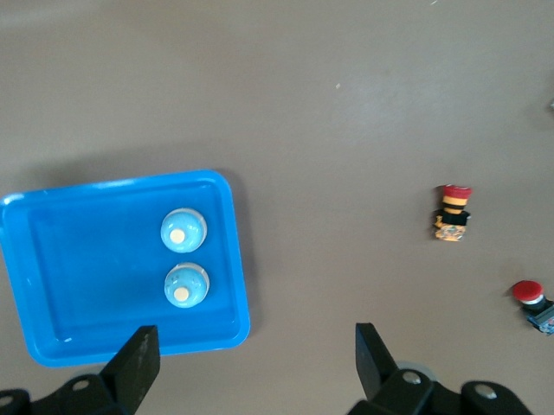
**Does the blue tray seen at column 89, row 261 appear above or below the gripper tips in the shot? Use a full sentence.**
In the shot, the blue tray seen at column 89, row 261 is above the gripper tips.

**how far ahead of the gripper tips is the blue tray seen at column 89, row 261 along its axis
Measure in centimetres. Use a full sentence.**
In the gripper's forward direction, the gap from the tips to the blue tray seen at column 89, row 261 measures 33.3cm.

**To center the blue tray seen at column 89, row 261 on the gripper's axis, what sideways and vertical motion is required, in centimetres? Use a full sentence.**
To center the blue tray seen at column 89, row 261 on the tool axis, the gripper moves 27.0cm to the left and 5.8cm down.

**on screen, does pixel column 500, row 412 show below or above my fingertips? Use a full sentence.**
In the photo, pixel column 500, row 412 is below the fingertips.

